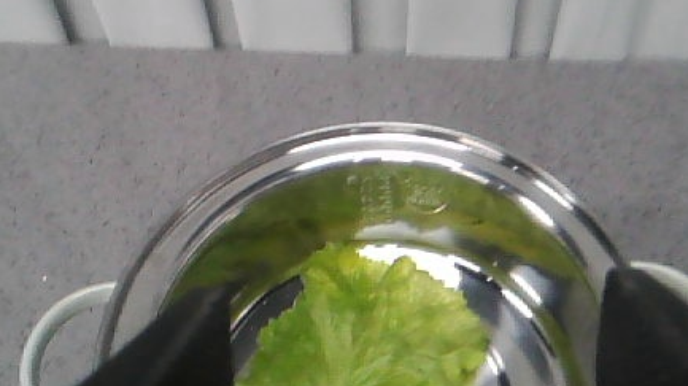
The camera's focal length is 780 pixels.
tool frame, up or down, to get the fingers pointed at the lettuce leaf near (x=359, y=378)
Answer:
Down.
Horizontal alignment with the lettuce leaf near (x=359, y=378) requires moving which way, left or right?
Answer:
Left.
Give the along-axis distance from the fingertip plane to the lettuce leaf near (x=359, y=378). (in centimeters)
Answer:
21.5 cm.
